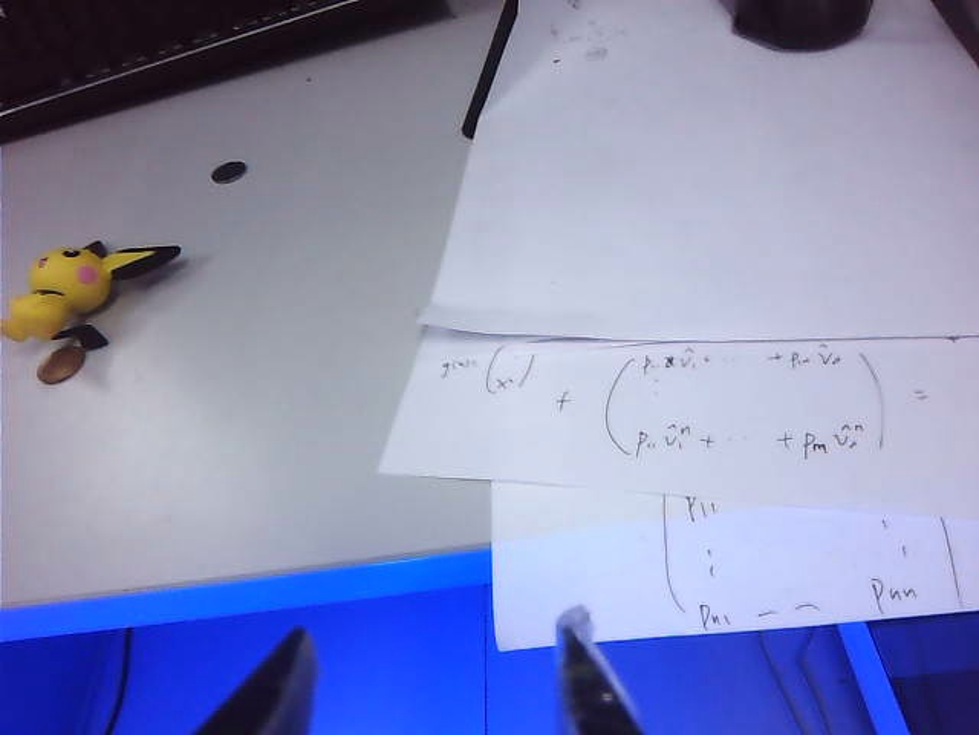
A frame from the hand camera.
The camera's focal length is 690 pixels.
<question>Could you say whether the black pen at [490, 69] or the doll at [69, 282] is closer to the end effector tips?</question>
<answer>The doll.</answer>
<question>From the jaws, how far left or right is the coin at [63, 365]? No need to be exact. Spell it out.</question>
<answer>Left one hundred eighty millimetres.</answer>
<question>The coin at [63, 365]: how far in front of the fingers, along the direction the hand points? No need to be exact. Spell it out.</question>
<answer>One hundred eighty-eight millimetres.</answer>
